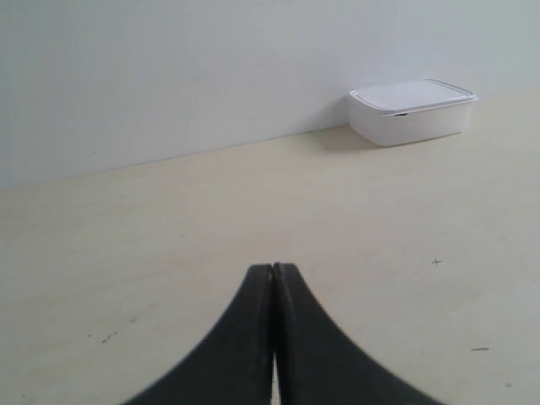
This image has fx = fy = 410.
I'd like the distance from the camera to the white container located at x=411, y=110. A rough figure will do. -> 64 centimetres
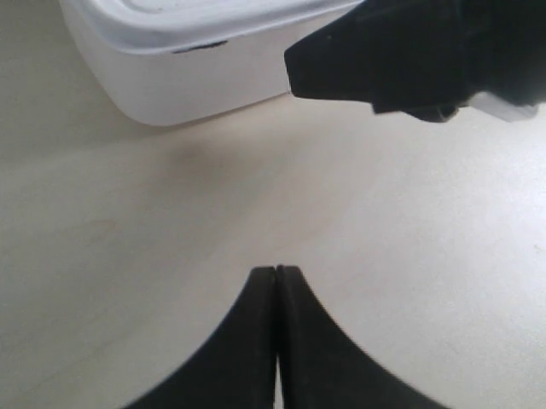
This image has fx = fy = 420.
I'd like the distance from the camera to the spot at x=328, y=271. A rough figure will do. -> 18 centimetres
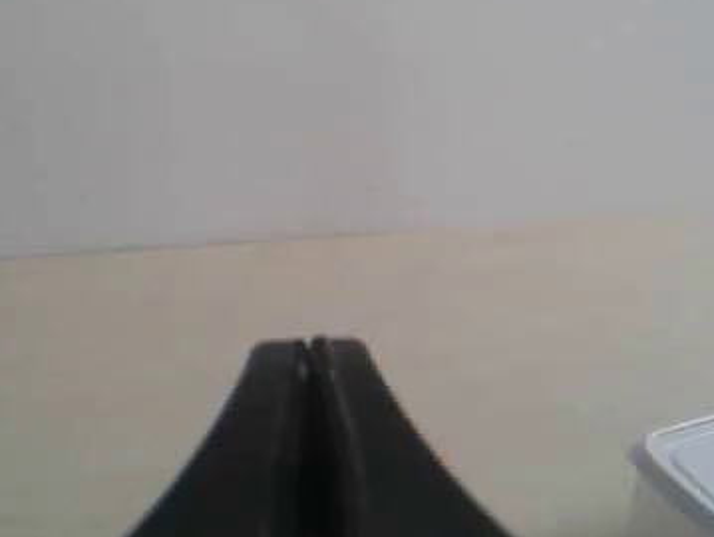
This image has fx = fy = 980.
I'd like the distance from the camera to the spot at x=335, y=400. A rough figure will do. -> 10 centimetres
